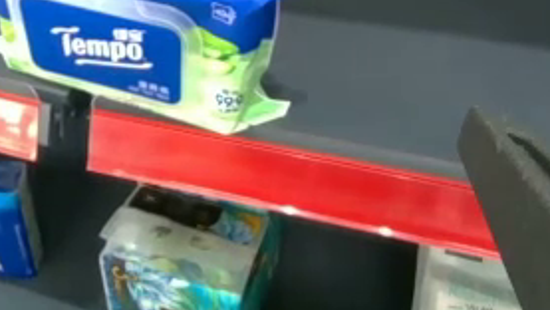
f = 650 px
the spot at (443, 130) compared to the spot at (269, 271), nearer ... The spot at (443, 130).
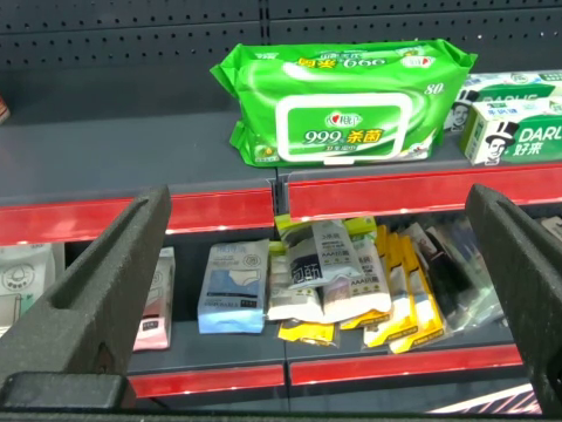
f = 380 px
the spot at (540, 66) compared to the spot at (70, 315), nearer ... The spot at (70, 315).
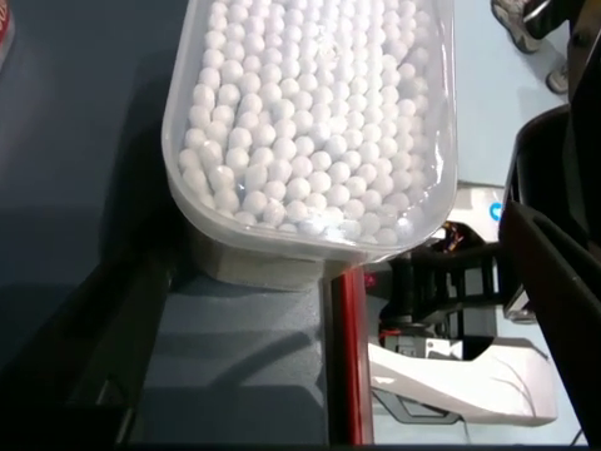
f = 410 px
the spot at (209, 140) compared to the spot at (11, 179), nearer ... The spot at (209, 140).
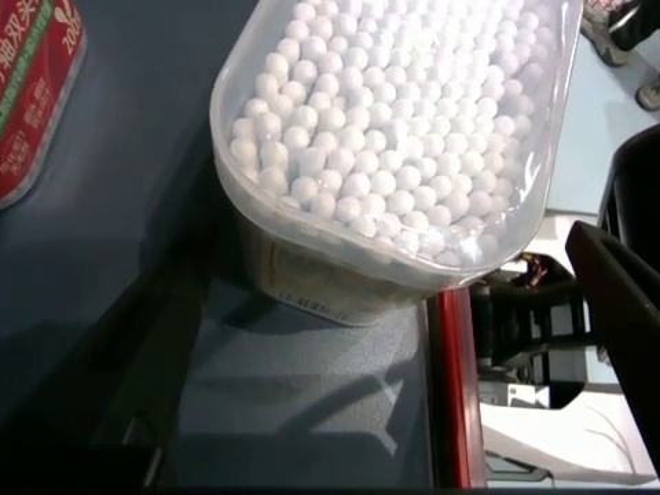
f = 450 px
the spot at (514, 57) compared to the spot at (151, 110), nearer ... The spot at (514, 57).
